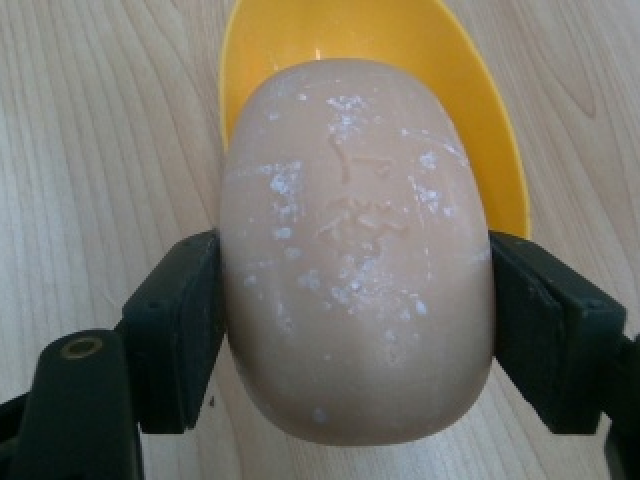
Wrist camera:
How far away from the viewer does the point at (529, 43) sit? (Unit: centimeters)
about 18.5 cm
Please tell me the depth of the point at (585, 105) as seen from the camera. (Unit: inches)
about 7.1 in
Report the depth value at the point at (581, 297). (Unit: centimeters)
about 6.8 cm
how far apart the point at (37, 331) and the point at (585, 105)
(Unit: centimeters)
about 23.0 cm
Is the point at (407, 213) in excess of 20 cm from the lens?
no
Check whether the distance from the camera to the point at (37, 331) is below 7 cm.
no
